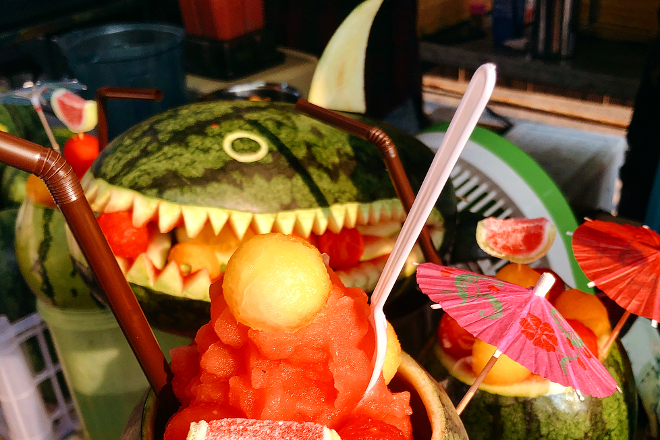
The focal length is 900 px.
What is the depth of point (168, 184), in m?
0.505
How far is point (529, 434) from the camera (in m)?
0.445
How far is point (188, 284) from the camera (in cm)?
51.1
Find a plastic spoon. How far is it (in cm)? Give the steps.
Location: (428, 198)
Opposite edges: (364, 393), (486, 63)
Span in the image = sqrt((486 - 364)**2 + (393 - 63)**2) = 352 px
True span ~ 13.8 cm
Depth = focal length * true span / span in the image = 900 * 13.8 / 352 = 35.3 cm
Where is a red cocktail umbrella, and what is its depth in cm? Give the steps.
Location: (516, 327)
Opposite edges: (418, 266), (615, 389)
Span in the image = sqrt((615 - 418)**2 + (389 - 266)**2) = 232 px
True span ~ 10.2 cm
Depth = focal length * true span / span in the image = 900 * 10.2 / 232 = 39.6 cm
